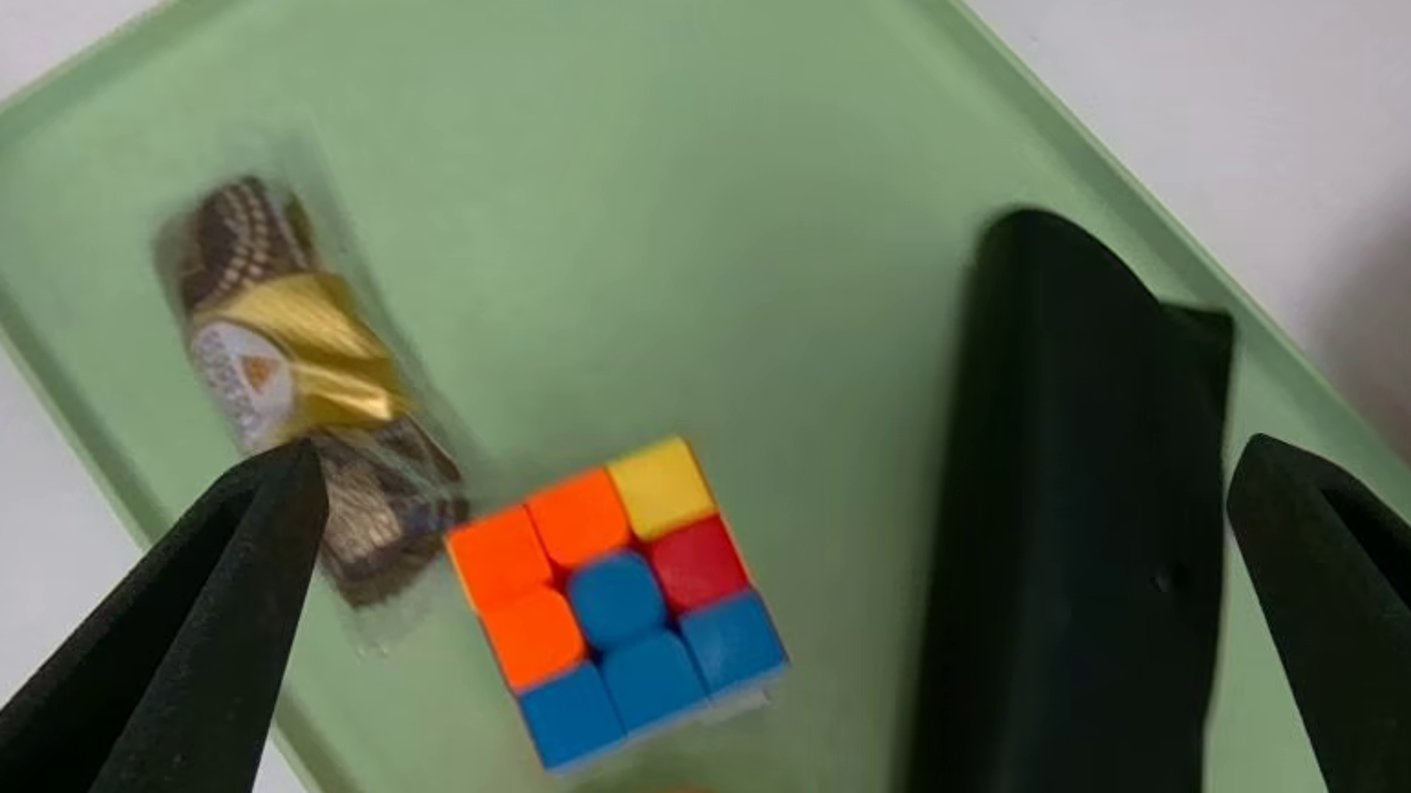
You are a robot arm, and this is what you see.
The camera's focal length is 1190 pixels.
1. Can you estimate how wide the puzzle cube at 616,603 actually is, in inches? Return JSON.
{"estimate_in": 2.2}
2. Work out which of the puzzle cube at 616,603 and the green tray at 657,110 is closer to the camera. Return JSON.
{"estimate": "puzzle cube"}
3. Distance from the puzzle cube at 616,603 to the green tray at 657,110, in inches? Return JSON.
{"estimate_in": 6.5}
